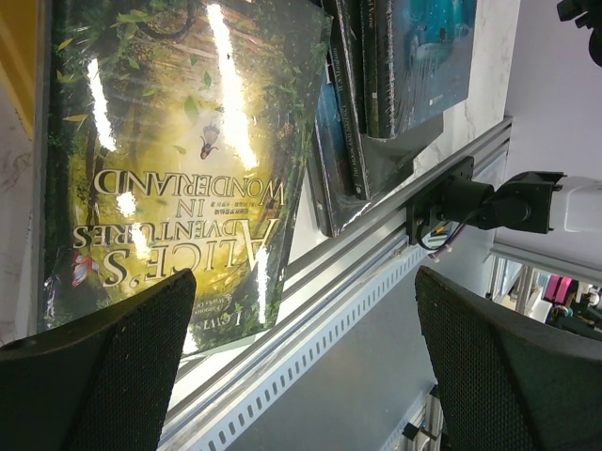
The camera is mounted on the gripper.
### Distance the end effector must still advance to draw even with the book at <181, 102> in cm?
~7.4 cm

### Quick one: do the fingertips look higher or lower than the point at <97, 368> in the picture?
Higher

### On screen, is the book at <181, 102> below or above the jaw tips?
Above

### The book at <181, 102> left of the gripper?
Yes

